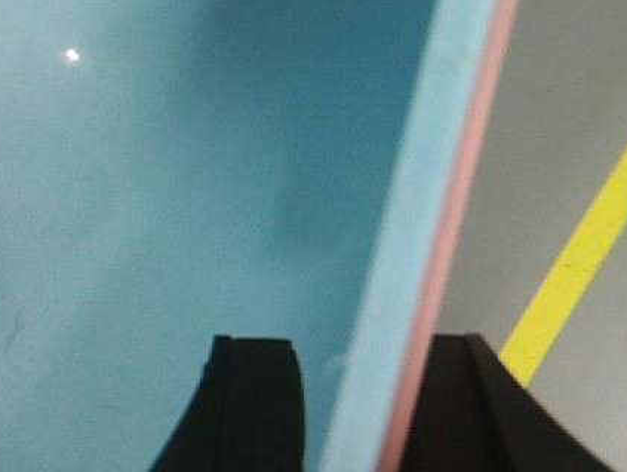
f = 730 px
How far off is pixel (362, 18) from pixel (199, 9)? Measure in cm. 4.3
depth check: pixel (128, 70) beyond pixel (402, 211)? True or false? True
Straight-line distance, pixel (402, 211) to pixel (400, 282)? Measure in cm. 0.9
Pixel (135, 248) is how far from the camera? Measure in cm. 19.4
